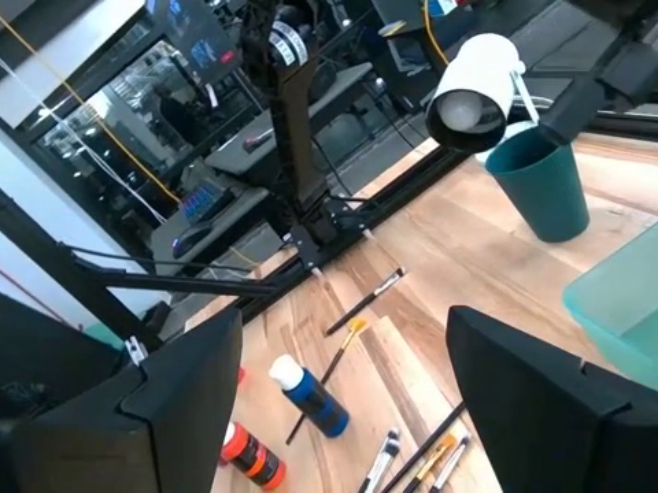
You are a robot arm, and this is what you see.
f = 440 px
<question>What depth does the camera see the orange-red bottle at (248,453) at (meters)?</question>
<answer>0.435m or so.</answer>
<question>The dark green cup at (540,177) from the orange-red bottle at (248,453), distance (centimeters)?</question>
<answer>Around 39.1cm.</answer>
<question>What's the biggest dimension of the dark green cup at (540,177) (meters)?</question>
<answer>close to 0.122m</answer>
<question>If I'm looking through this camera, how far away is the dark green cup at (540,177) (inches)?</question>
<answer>Looks like 16.6in.</answer>
